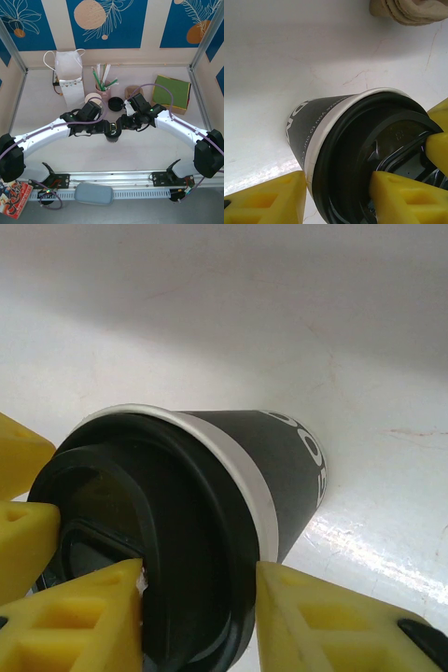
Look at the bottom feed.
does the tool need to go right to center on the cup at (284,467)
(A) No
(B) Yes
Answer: B
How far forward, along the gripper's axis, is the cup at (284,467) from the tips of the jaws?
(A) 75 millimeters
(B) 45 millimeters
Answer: B
